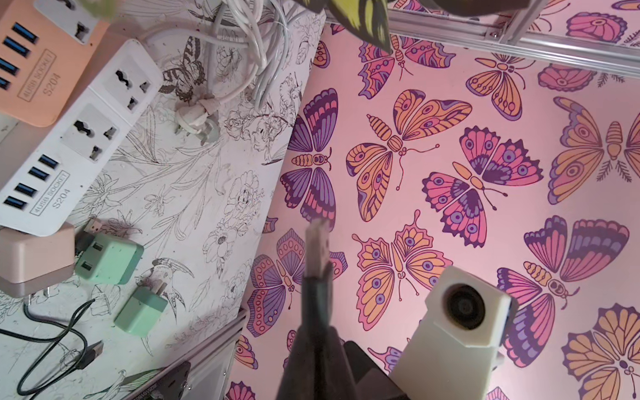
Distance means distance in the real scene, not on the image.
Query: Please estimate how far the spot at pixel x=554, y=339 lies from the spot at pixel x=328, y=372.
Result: ~27.6 inches.
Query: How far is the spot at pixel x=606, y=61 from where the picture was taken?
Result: ~21.1 inches.
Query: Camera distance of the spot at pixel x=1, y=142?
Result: ~7.6 inches.
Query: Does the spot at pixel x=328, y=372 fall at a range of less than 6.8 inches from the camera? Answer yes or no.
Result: Yes.
